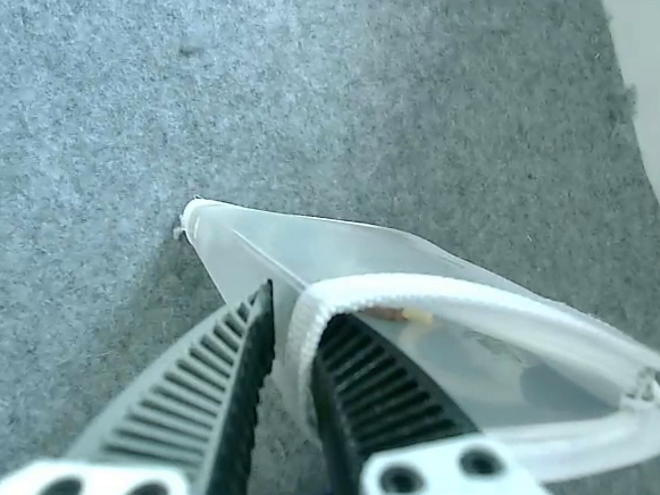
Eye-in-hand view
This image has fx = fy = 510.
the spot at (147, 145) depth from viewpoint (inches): 11
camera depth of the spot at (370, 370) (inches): 4
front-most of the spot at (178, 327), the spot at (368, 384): spot at (368, 384)
